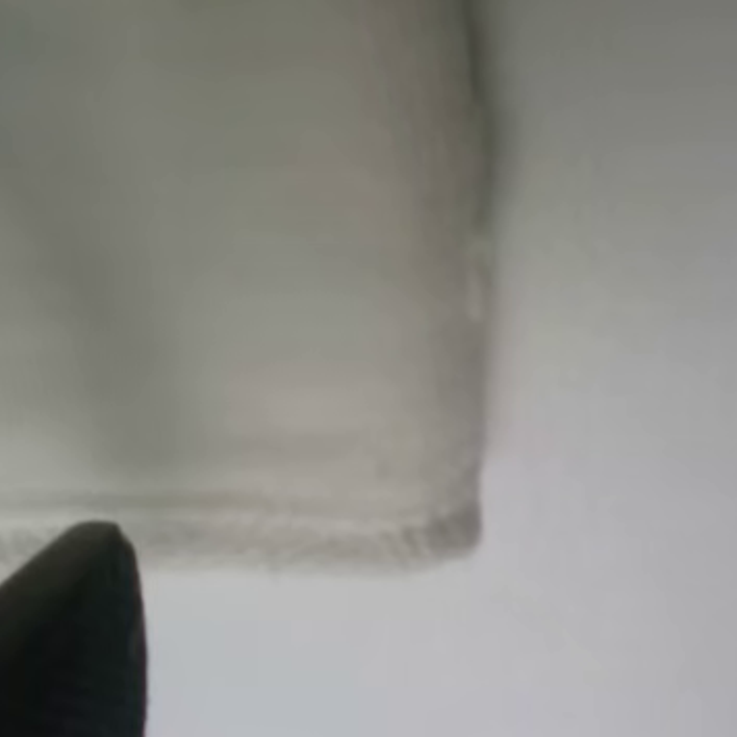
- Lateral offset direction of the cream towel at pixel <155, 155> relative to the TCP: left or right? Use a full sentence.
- Aligning the TCP with the cream towel at pixel <155, 155> requires a shift to the left.
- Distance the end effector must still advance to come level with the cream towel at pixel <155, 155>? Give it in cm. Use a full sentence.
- In the gripper's forward direction, the gap from the tips to the cream towel at pixel <155, 155> measures 3 cm.
